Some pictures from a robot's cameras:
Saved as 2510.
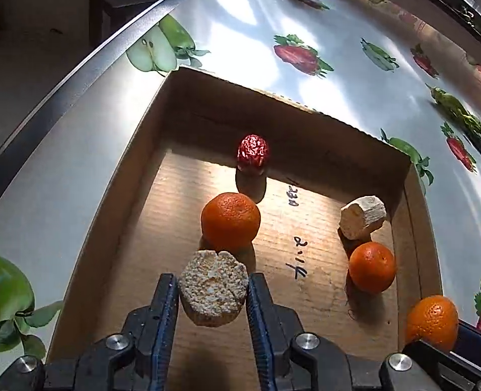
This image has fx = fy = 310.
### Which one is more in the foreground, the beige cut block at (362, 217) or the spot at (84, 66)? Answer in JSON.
{"estimate": "beige cut block at (362, 217)"}

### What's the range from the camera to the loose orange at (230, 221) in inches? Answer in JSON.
{"estimate_in": 6.1}

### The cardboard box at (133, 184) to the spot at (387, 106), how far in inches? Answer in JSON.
{"estimate_in": 12.3}

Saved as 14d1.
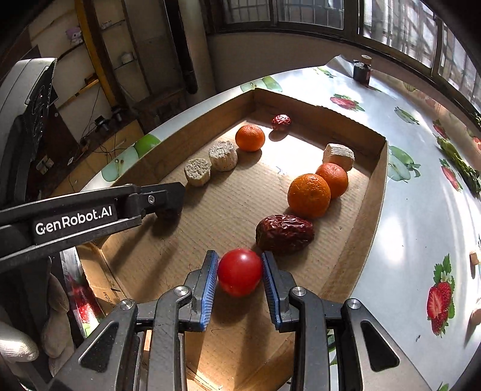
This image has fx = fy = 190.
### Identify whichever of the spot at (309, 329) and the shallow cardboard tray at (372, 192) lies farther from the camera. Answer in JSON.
{"estimate": "shallow cardboard tray at (372, 192)"}

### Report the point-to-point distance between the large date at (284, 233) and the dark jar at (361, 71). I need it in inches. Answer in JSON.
{"estimate_in": 22.6}

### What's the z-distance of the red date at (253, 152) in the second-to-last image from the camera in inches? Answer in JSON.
{"estimate_in": 7.7}

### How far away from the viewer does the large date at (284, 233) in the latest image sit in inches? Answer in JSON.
{"estimate_in": 4.7}

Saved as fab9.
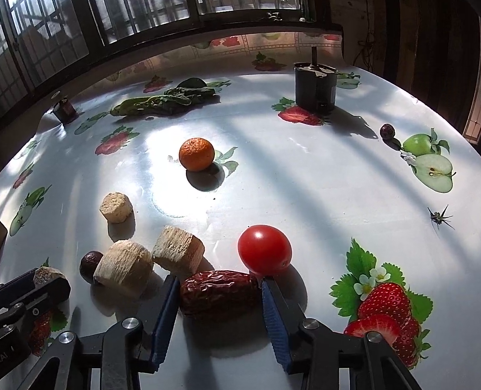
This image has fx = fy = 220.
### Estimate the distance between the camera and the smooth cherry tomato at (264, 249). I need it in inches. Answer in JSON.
{"estimate_in": 4.5}

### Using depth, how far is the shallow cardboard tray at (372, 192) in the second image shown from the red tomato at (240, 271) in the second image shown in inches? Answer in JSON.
{"estimate_in": 5.5}

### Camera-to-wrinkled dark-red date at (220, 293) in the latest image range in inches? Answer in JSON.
{"estimate_in": 4.1}

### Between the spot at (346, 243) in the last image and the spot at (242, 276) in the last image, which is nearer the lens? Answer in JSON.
{"estimate": "spot at (242, 276) in the last image"}

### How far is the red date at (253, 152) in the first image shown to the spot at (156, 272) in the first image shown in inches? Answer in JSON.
{"estimate_in": 3.7}

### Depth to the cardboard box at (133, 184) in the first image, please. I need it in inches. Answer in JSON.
{"estimate_in": 6.6}

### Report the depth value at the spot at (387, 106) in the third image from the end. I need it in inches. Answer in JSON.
{"estimate_in": 13.3}

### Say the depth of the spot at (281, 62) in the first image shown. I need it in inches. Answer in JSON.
{"estimate_in": 12.3}

